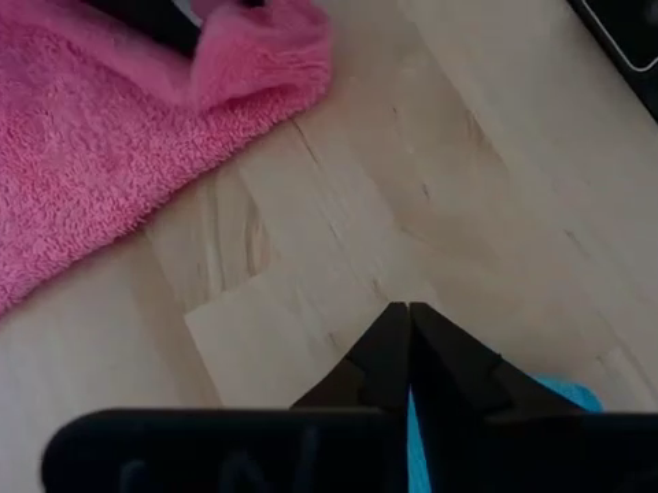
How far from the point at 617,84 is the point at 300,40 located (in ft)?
0.411

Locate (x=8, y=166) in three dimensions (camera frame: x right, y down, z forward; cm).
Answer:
(-13.3, -3.4, 20.0)

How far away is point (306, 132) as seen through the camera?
18.4 cm

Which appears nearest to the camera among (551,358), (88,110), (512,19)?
(551,358)

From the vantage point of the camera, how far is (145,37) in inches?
7.46

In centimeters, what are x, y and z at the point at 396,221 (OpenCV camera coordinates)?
(2.7, -1.0, 17.0)

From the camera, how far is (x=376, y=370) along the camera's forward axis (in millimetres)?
69

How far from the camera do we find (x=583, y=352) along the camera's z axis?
0.488 feet

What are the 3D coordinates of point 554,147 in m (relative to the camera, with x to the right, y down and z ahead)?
(0.087, -0.038, 0.162)

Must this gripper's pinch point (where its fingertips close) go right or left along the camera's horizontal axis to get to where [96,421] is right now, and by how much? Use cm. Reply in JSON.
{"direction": "left", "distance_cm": 4.0}

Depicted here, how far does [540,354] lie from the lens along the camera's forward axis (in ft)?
0.498

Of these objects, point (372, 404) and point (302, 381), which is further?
point (302, 381)

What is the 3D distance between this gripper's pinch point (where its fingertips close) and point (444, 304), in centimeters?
5.8

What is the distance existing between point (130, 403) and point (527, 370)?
151mm

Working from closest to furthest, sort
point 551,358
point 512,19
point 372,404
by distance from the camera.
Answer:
point 372,404
point 551,358
point 512,19

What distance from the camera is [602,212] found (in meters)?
0.155

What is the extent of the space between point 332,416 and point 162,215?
0.562 ft

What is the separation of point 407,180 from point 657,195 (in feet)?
0.306

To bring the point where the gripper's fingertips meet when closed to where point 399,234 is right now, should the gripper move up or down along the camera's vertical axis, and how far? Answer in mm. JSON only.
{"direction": "up", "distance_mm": 25}

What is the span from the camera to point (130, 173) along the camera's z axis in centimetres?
18.8

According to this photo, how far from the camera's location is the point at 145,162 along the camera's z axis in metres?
0.187

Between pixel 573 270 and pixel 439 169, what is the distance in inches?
2.47

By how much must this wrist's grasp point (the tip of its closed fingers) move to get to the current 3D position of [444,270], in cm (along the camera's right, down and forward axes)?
(2.2, -1.1, 5.6)

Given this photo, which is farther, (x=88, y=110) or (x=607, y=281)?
(x=88, y=110)

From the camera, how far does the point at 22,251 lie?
18.7 centimetres

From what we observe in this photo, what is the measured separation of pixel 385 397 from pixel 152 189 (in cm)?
15.5
